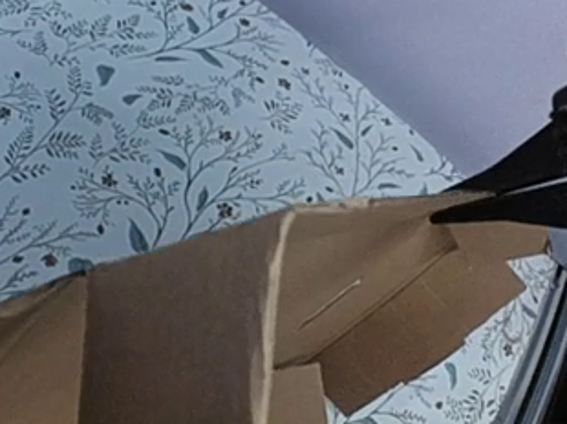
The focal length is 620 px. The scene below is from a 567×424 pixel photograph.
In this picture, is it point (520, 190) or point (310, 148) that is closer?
point (520, 190)

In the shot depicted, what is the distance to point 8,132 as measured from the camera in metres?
0.494

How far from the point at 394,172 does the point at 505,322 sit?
0.205 metres

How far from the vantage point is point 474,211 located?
0.247 meters

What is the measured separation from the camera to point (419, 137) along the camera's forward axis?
752 mm

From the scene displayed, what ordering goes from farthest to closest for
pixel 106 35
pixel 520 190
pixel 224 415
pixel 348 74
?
pixel 348 74, pixel 106 35, pixel 520 190, pixel 224 415

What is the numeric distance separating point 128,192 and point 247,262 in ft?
1.391

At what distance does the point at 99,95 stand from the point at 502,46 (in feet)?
1.552

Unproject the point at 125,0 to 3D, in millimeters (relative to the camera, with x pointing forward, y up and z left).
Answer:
(662, 240, 176)

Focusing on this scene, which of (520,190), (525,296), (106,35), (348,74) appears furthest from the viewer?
(348,74)

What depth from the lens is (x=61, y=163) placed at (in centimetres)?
50.2

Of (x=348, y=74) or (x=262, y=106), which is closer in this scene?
(x=262, y=106)

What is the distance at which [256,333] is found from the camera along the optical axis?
0.107 meters

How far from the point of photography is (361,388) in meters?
0.459

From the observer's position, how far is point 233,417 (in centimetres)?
10.6

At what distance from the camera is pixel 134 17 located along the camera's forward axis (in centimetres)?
65.4

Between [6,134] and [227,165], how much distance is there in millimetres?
206

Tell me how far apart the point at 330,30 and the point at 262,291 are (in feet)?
2.503

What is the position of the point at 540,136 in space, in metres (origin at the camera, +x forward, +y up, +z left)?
(0.227, 0.027, -0.100)

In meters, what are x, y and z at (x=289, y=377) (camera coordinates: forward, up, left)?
(0.434, -0.117, -0.007)

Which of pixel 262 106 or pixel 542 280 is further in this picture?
pixel 542 280

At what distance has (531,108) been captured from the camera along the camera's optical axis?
726mm

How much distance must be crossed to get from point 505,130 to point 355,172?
238 millimetres
